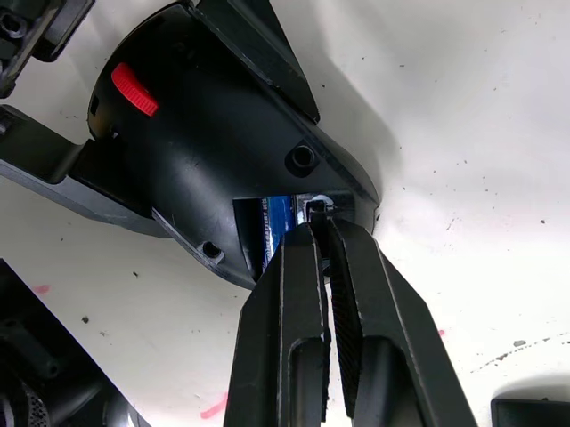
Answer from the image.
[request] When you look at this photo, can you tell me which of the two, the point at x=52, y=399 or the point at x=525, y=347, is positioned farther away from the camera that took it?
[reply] The point at x=52, y=399, by depth.
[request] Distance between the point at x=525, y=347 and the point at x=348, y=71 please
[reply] Roughly 0.118 metres in a straight line.
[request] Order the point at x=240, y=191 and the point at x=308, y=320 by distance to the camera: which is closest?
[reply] The nearer one is the point at x=308, y=320.
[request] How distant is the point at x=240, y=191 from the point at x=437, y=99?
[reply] 0.069 metres
